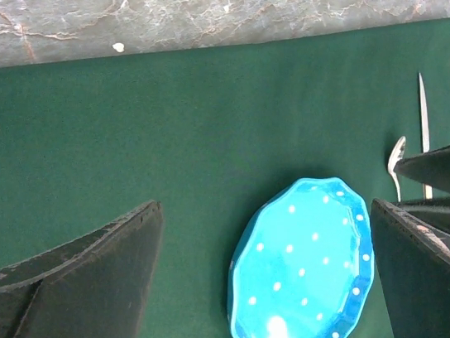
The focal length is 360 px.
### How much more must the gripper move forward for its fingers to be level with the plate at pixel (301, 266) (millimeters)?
68 millimetres

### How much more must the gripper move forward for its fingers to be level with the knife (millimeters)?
306 millimetres

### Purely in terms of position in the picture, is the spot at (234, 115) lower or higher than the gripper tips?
Higher

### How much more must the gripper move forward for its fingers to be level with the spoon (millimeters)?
218 millimetres

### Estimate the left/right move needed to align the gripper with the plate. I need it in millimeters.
Right by 34 millimetres

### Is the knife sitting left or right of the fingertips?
Right

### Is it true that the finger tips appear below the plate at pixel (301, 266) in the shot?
No

